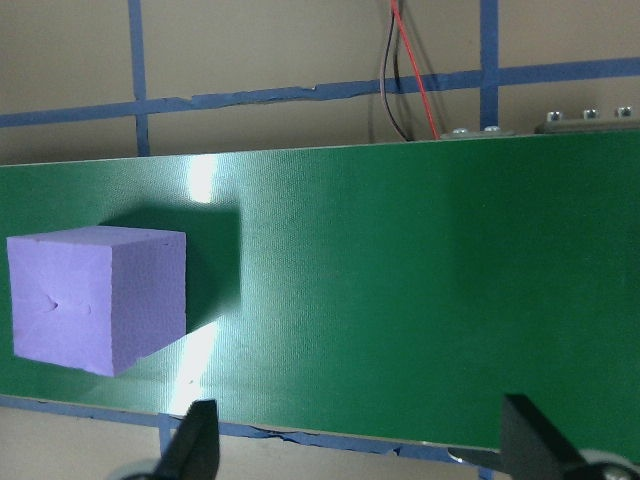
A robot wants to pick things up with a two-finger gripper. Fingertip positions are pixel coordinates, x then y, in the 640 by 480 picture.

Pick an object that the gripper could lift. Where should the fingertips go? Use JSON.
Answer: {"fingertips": [[122, 211], [133, 378]]}

